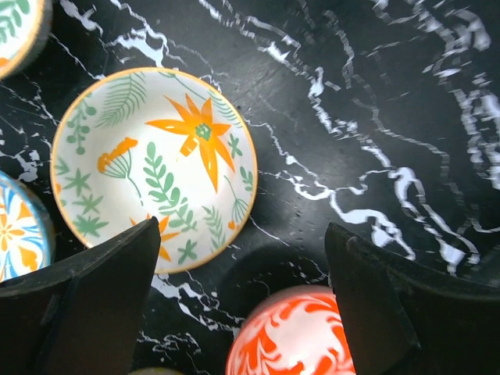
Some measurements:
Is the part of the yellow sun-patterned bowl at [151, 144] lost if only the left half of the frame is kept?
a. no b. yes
a

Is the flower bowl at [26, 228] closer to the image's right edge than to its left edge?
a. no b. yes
a

